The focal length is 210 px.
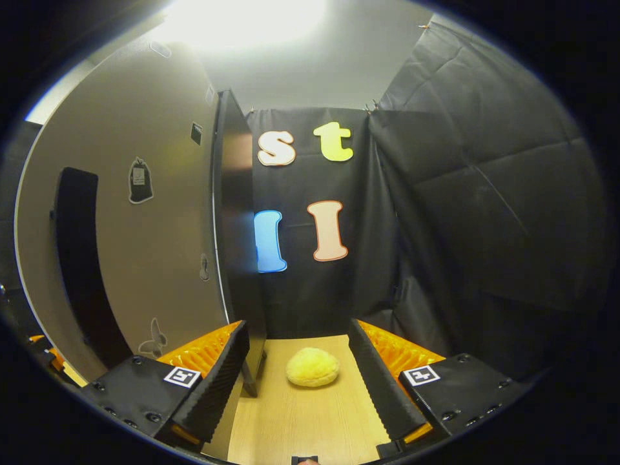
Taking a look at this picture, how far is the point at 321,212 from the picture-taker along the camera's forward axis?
926 millimetres

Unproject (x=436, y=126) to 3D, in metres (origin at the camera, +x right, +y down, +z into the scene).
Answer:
(0.405, -0.380, 0.479)

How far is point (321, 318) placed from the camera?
2.951 ft

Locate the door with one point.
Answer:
[142, 245]

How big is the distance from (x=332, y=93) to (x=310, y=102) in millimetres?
172

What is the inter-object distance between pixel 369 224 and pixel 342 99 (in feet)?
2.855

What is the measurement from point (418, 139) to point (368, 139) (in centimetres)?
42.7

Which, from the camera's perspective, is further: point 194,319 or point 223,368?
point 194,319

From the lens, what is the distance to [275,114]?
3.107 ft

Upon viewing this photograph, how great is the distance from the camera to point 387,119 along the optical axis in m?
0.788

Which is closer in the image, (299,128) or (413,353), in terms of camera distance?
(413,353)

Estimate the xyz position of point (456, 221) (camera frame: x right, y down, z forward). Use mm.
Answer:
(429, -40, 491)

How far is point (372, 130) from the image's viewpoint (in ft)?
3.104

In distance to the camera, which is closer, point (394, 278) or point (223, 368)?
point (223, 368)

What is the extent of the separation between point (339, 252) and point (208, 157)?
725 mm

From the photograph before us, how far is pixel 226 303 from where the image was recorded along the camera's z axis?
1.163ft

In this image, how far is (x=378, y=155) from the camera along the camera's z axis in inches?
37.05

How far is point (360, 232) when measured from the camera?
94.7cm
